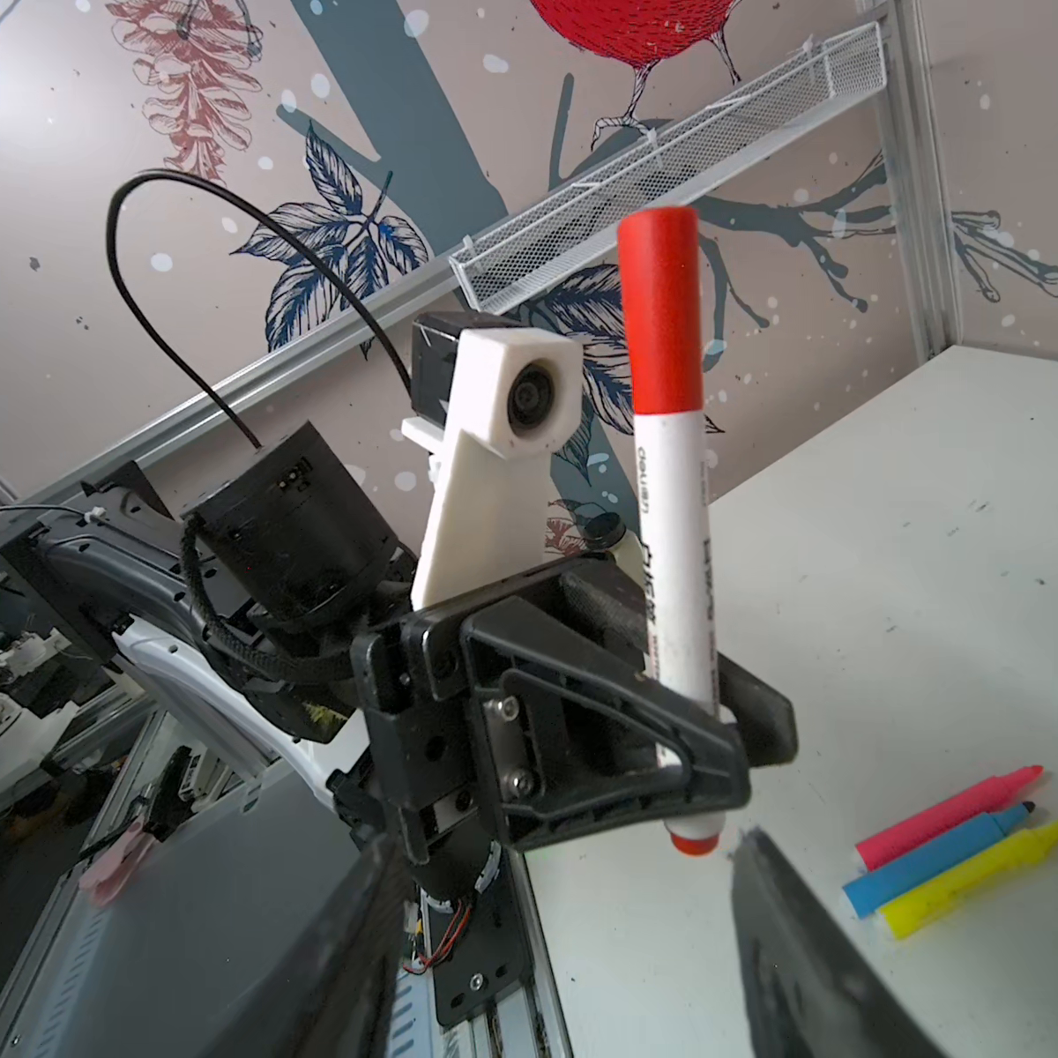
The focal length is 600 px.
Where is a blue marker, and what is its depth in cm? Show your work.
Position in the image: (987, 828)
Edges: (851, 902), (1032, 802)
Span in pixels = √((1032 − 851)² + (902 − 802)²) = 207 px
Actual span ≈ 11.7 cm
Distance = focal length × actual span ÷ span in pixels = 600 × 11.7 ÷ 207 = 33.9 cm
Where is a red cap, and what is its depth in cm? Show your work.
Position in the image: (657, 233)
Edges: (624, 312), (700, 309)
Span in pixels = √((700 − 624)² + (312 − 309)²) = 76 px
Actual span ≈ 1.5 cm
Distance = focal length × actual span ÷ span in pixels = 600 × 1.5 ÷ 76 = 11.8 cm
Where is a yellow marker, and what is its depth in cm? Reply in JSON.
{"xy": [916, 909], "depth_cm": 32.5}
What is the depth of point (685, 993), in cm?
35.5
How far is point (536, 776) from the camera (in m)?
0.169
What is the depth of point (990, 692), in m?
0.408
